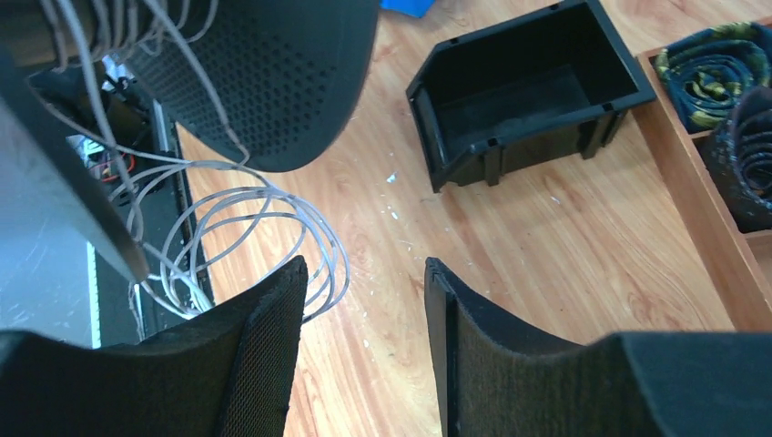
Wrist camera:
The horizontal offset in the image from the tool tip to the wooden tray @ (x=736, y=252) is 10.1in to the right.
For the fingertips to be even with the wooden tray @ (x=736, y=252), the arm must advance 3.0in.
